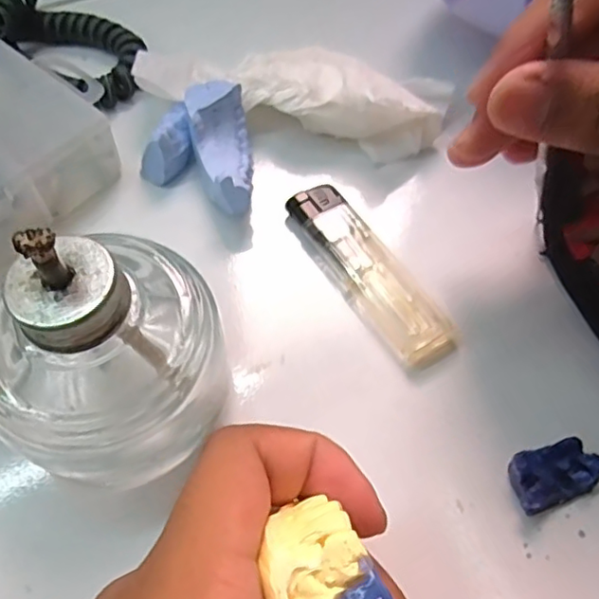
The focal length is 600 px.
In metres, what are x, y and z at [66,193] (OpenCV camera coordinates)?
(-0.095, -0.043, 0.244)

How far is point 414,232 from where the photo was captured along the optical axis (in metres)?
0.273

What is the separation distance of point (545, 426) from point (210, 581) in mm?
141

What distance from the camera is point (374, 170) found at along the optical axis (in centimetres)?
26.4

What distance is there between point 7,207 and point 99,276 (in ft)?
0.285

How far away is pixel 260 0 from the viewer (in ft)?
1.111

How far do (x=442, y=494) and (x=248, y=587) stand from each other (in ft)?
0.330

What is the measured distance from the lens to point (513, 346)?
0.225m

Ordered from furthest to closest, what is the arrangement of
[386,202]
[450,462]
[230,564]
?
[386,202] > [450,462] > [230,564]

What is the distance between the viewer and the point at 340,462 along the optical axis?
14.5cm

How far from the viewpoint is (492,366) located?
0.219 meters

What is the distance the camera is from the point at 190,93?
0.248m

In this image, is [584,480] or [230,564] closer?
[230,564]

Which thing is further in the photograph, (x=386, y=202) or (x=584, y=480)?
(x=386, y=202)

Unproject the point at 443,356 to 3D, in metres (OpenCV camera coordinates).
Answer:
(0.053, 0.021, 0.219)

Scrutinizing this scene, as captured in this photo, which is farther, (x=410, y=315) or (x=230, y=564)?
(x=410, y=315)

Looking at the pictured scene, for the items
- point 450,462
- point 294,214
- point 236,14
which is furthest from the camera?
point 236,14

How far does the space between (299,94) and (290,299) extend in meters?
0.090

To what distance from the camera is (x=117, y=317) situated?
0.522ft

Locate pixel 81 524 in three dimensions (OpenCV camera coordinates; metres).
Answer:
(-0.069, 0.071, 0.189)

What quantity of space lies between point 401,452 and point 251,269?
0.089 meters

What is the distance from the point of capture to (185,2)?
1.089 ft
